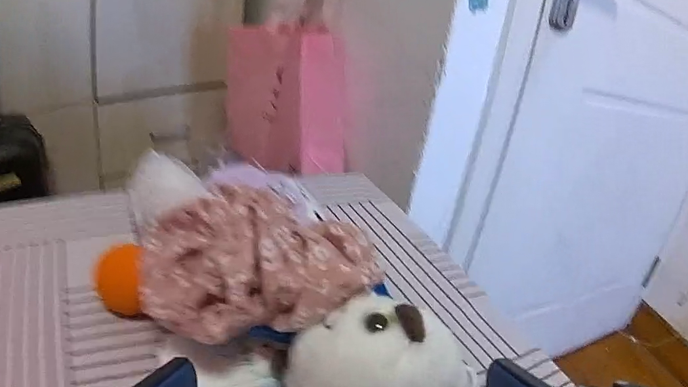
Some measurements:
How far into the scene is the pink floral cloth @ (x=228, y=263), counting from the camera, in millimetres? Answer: Approx. 188 millimetres.
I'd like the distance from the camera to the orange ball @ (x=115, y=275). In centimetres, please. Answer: Approx. 24.1 centimetres.
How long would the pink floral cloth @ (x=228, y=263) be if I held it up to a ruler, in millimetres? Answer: Approx. 106 millimetres.
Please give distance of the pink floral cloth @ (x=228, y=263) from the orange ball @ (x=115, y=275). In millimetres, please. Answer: Approx. 92 millimetres.
